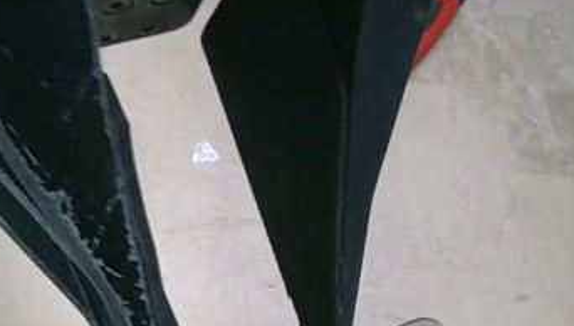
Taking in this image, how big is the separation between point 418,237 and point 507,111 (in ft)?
0.439

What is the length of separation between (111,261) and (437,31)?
483 millimetres

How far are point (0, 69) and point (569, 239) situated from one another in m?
0.496

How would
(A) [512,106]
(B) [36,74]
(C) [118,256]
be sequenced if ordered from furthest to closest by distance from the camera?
1. (A) [512,106]
2. (C) [118,256]
3. (B) [36,74]

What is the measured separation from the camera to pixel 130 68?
499mm

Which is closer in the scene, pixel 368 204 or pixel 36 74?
pixel 36 74

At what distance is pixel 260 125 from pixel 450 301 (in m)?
0.361

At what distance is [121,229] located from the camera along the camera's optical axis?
107mm

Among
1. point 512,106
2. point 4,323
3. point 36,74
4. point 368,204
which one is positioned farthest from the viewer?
point 512,106

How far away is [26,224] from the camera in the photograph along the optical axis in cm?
14.1

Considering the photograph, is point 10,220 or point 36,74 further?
point 10,220

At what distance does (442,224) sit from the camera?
0.498 m

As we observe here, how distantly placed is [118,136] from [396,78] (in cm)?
4.6

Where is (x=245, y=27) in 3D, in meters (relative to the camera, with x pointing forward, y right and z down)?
(0.141, -0.008, -0.025)

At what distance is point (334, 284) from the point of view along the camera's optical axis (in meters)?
0.136

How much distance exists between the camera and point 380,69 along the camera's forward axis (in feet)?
0.382

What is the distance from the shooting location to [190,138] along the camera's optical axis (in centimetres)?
48.5

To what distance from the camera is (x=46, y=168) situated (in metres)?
0.097

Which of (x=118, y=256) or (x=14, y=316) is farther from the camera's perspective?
(x=14, y=316)

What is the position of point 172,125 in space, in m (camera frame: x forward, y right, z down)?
(0.486, -0.075, -0.023)

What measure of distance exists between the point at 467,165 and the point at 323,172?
0.416 metres

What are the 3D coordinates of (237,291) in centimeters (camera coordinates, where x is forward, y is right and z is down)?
(44.5, -3.1, 8.0)

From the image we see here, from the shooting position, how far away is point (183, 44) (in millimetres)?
516
